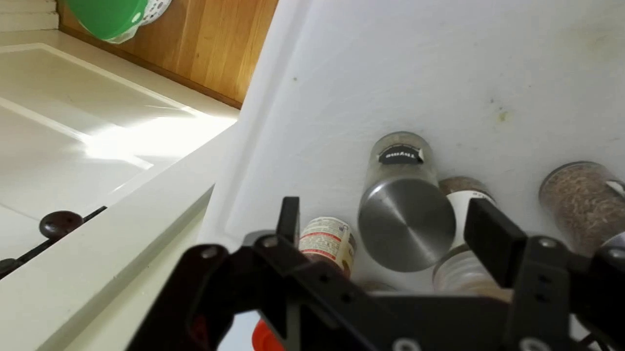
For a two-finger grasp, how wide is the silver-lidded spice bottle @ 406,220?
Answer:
~3.9 centimeters
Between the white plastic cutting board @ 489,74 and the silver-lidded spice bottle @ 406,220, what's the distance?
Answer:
~11.7 centimeters
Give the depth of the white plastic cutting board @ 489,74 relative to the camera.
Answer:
~21.6 centimeters
